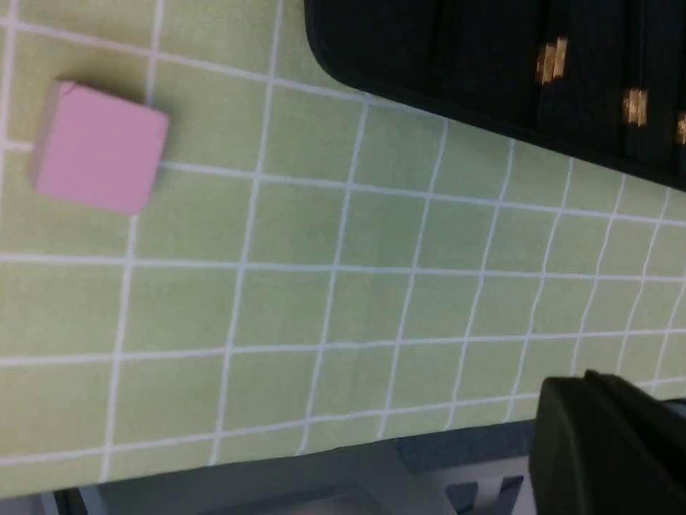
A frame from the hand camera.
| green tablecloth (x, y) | [298, 307] |
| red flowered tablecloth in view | No |
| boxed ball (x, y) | Not in view |
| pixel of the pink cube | [101, 149] |
